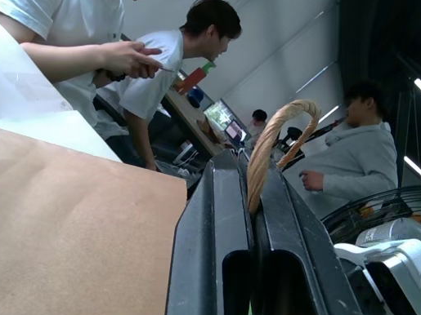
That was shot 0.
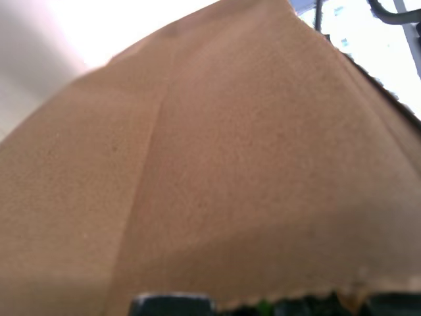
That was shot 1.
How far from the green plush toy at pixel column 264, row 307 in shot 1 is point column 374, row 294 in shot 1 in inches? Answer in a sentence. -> Measured in 3D, the distance from point column 374, row 294 in shot 1 to the green plush toy at pixel column 264, row 307 in shot 1 is 1.8 inches.
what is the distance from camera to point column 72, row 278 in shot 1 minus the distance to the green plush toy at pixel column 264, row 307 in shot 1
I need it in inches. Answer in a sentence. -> The extra depth of point column 72, row 278 in shot 1 over the green plush toy at pixel column 264, row 307 in shot 1 is 1.6 inches.
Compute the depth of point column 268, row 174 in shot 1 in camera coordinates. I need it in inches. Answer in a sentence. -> The estimated depth of point column 268, row 174 in shot 1 from the camera is 4.9 inches.
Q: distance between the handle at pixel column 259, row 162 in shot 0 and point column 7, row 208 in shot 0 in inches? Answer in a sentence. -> Point column 7, row 208 in shot 0 lies at a distance from the handle at pixel column 259, row 162 in shot 0 of about 7.8 inches.
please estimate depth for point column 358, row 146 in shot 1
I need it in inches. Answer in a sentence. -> The image puts point column 358, row 146 in shot 1 at a depth of 4.6 inches.
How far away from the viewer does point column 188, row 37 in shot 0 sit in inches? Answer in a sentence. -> In camera coordinates, point column 188, row 37 in shot 0 has a depth of 52.0 inches.
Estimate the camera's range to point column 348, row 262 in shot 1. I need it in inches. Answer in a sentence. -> Point column 348, row 262 in shot 1 lies at roughly 3.9 inches from the camera.
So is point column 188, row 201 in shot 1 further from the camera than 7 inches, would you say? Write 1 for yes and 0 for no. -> 0
